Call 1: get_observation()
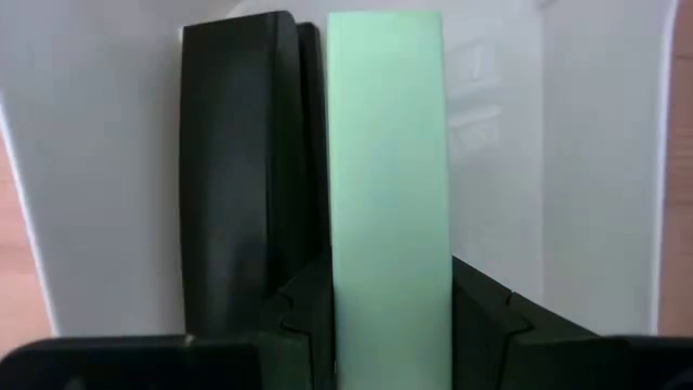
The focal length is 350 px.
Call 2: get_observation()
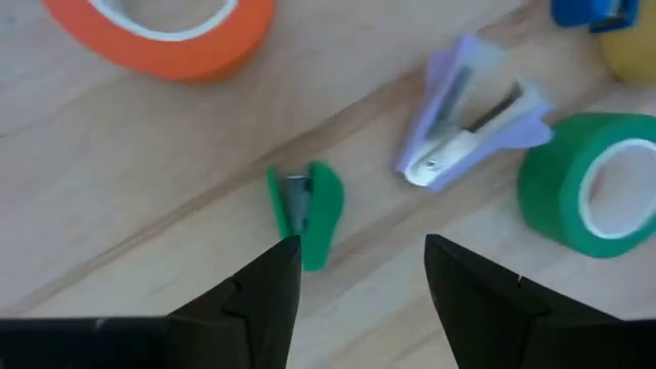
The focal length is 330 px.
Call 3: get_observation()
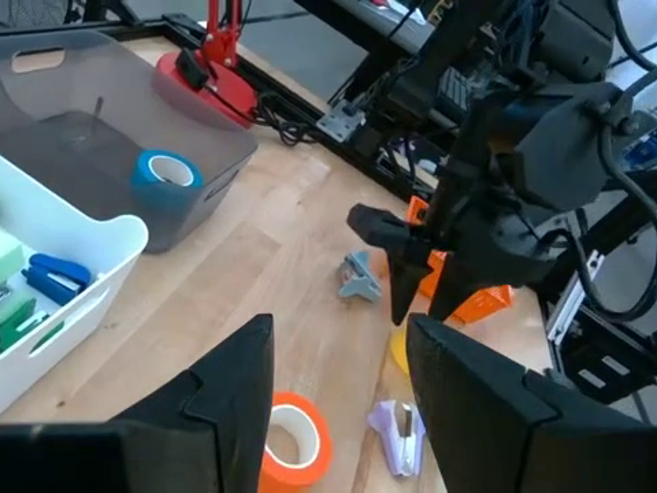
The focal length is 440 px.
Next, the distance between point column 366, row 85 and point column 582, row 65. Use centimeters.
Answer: A string stretched from point column 366, row 85 to point column 582, row 65 would measure 60.2 centimetres.
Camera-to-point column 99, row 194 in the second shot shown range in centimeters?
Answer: The estimated depth of point column 99, row 194 in the second shot shown from the camera is 11.6 centimetres.
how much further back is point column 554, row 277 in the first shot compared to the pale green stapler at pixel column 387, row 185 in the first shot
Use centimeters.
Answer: The depth of point column 554, row 277 in the first shot exceeds that of the pale green stapler at pixel column 387, row 185 in the first shot by 5.2 centimetres.
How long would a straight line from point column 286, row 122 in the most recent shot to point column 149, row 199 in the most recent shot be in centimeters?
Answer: Measured in 3D, the distance from point column 286, row 122 in the most recent shot to point column 149, row 199 in the most recent shot is 34.4 centimetres.
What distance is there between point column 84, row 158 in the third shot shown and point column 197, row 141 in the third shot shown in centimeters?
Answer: From point column 84, row 158 in the third shot shown to point column 197, row 141 in the third shot shown it is 13.5 centimetres.
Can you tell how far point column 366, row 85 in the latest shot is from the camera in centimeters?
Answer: The depth of point column 366, row 85 in the latest shot is 86.1 centimetres.
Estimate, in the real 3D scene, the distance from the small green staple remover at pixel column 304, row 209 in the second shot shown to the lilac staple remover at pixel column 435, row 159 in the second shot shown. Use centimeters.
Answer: The distance from the small green staple remover at pixel column 304, row 209 in the second shot shown to the lilac staple remover at pixel column 435, row 159 in the second shot shown is 5.2 centimetres.
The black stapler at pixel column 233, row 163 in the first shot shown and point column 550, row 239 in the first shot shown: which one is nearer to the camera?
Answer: Of the two, the black stapler at pixel column 233, row 163 in the first shot shown and point column 550, row 239 in the first shot shown, the one nearest the camera is the black stapler at pixel column 233, row 163 in the first shot shown.
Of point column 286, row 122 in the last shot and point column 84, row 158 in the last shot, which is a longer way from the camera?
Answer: Between point column 286, row 122 in the last shot and point column 84, row 158 in the last shot, the one lying at greater depth is point column 286, row 122 in the last shot.
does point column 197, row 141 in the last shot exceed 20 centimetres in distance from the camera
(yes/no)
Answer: Yes
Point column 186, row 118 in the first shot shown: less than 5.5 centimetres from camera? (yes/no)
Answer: No
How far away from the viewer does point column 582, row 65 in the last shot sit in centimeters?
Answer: The image puts point column 582, row 65 in the last shot at a depth of 29.8 centimetres.
